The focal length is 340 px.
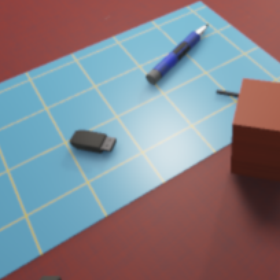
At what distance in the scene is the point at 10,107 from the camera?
1.213 feet

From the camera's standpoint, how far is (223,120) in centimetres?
30.7

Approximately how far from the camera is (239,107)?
0.230 m

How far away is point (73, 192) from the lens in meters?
0.292

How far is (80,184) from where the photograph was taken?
0.968 feet

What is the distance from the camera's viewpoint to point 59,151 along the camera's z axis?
322 mm
